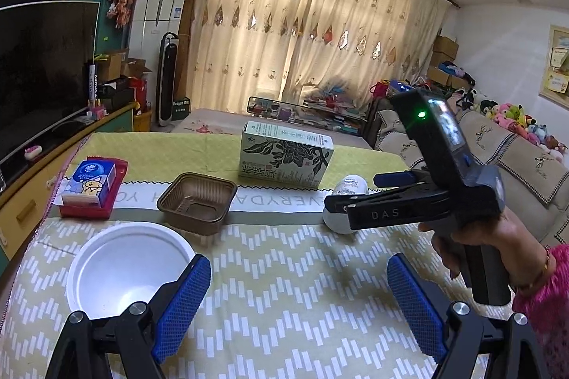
- How about the white carton at (275, 152), does it exceed 16 centimetres across?
= No.
- Before I go further, how long is the white carton at (275, 152) (cm)?
= 11.7
- How much distance separates the camera from the white carton at (275, 152) (cm)?
= 30.6
